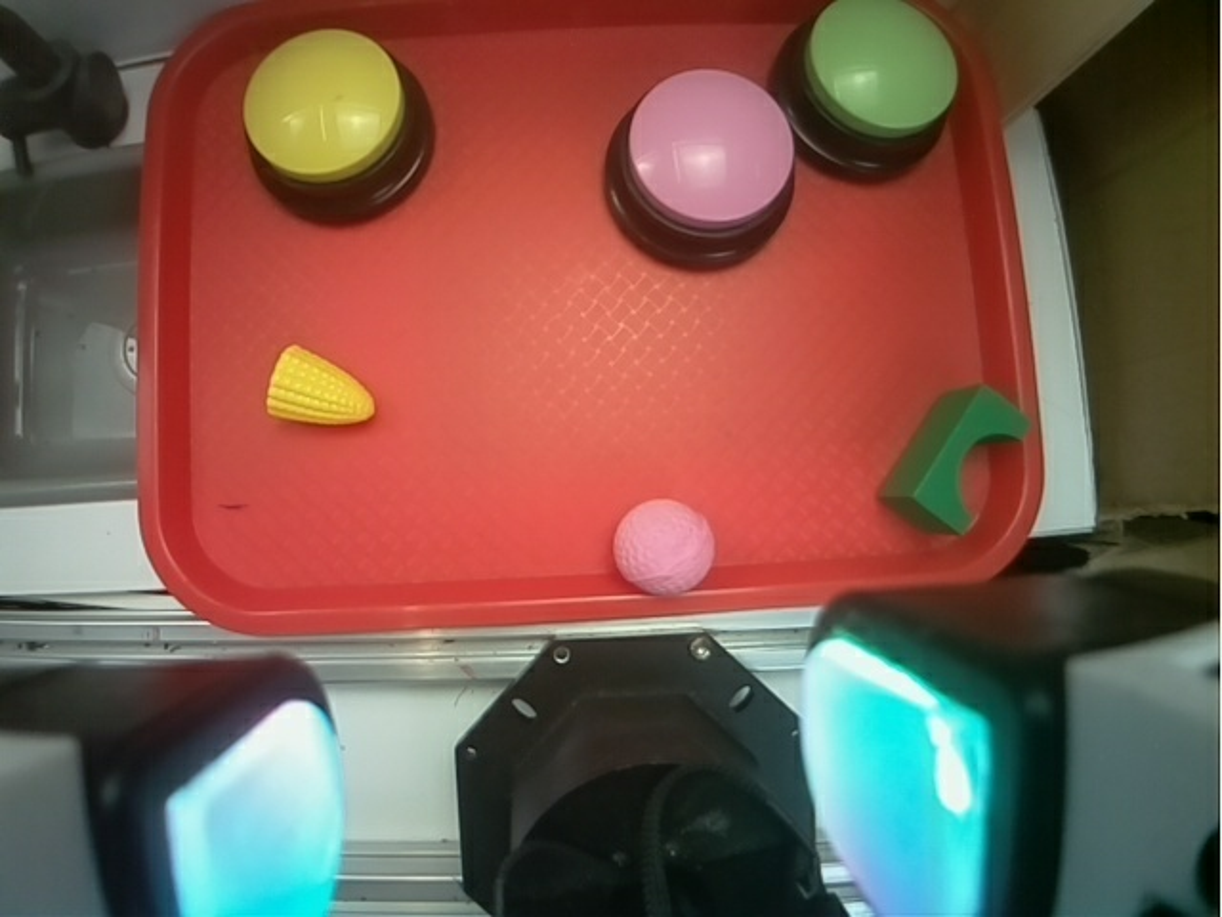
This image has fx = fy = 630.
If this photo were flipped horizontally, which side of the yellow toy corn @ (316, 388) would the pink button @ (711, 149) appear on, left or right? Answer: left
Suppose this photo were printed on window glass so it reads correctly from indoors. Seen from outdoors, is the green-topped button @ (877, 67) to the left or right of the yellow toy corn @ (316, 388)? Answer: left
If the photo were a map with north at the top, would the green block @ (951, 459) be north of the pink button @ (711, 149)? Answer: no
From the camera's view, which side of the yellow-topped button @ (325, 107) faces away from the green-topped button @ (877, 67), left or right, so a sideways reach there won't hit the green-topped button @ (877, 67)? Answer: left
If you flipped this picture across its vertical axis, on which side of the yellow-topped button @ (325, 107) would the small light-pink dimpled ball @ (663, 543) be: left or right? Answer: left
